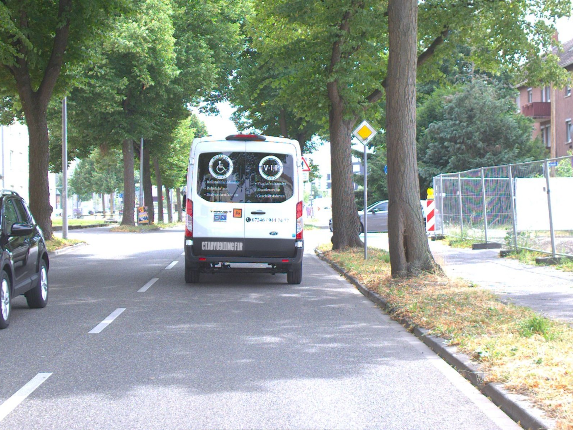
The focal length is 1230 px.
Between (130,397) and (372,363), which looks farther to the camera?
(372,363)

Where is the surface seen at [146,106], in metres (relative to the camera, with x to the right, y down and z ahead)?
(-6.89, -5.27, 60.20)

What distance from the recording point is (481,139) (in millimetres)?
58448

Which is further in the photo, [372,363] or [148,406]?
[372,363]

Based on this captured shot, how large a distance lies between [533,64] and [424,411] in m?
22.8

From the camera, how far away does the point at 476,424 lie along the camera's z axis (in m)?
8.26

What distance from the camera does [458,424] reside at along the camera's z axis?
824 cm

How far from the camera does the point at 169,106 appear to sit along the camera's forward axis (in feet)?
192

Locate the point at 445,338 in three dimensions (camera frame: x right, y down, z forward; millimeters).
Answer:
(1616, 1247, 12521)

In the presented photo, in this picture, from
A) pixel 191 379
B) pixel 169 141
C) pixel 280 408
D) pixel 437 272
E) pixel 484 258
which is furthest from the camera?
pixel 169 141

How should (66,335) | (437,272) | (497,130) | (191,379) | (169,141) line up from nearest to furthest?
(191,379), (66,335), (437,272), (497,130), (169,141)

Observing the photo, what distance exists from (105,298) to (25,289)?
3492mm

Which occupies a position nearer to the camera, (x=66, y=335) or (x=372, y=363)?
(x=372, y=363)

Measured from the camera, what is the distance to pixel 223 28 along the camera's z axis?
61996 mm

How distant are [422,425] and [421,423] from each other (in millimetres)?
14

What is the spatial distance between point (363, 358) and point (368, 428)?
3440 mm

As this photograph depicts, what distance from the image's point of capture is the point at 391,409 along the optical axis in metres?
8.77

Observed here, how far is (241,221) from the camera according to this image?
19523mm

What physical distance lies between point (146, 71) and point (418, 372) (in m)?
45.2

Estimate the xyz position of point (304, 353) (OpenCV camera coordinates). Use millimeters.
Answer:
(179, 1322, 11782)

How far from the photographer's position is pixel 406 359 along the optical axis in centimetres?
1146

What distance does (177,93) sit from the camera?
58.2 meters

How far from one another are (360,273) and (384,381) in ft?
43.2
